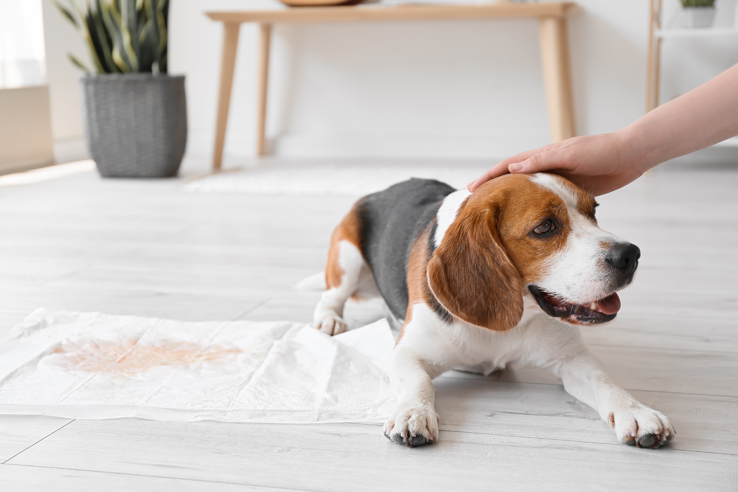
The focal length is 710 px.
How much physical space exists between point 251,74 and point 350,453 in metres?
4.90

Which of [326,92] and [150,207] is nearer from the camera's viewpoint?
[150,207]

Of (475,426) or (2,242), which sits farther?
(2,242)

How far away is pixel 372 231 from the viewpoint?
75.9 inches

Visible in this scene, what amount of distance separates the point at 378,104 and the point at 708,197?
2.66 metres

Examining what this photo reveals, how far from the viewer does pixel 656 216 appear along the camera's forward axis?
3.23 m

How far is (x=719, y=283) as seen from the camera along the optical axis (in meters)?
2.23

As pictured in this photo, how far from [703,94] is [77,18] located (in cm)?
509

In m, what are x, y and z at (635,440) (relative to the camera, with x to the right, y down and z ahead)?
(0.46, 0.33, 1.21)

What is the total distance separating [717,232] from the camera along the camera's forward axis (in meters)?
2.90

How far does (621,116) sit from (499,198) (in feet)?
13.4

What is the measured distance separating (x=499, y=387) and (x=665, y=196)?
262cm

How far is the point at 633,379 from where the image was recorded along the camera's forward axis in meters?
1.53

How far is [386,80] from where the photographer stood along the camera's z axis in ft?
17.9

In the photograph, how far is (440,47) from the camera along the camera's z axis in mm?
5293

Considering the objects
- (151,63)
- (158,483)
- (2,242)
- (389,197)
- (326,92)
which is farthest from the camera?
(326,92)

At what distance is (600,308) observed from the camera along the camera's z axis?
4.25ft

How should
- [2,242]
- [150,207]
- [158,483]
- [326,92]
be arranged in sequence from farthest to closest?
[326,92]
[150,207]
[2,242]
[158,483]

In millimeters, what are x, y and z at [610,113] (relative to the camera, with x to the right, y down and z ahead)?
(1723, -946, 5051)

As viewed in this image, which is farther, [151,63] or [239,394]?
[151,63]

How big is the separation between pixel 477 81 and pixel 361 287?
143 inches

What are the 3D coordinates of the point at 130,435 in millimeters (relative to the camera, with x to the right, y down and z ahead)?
(-434, 344, 1284)

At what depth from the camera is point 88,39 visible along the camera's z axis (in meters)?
4.46
